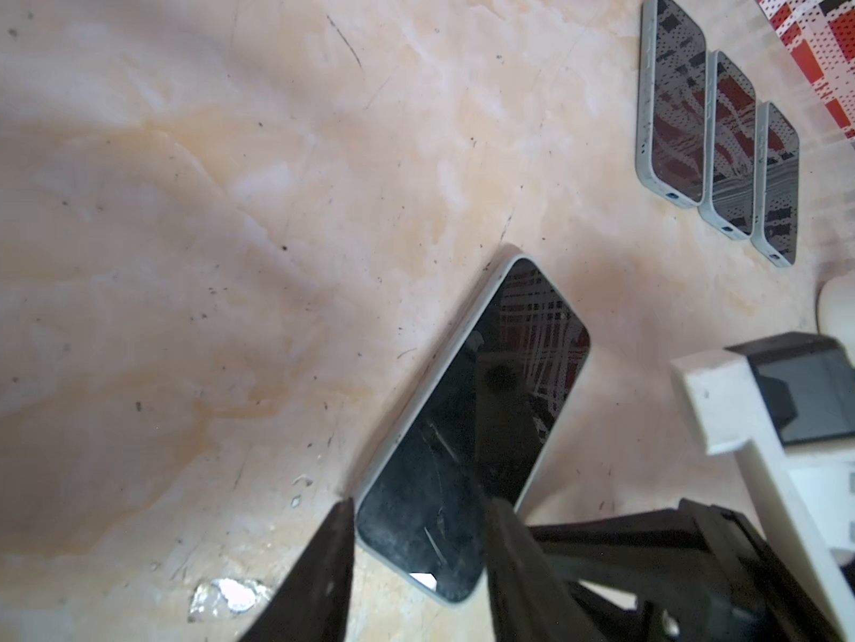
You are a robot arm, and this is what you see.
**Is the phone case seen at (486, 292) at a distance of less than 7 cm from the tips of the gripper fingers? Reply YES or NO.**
NO

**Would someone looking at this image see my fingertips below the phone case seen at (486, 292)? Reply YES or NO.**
YES

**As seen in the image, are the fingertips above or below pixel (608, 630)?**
above

